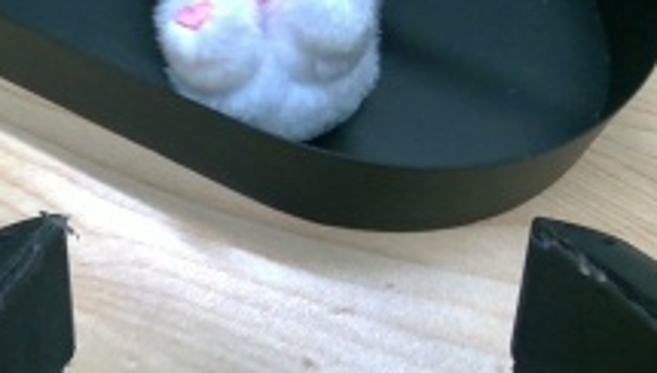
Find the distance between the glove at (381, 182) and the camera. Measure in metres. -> I don't see a glove.
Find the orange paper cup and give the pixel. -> I can't tell, because I don't see any orange paper cup.
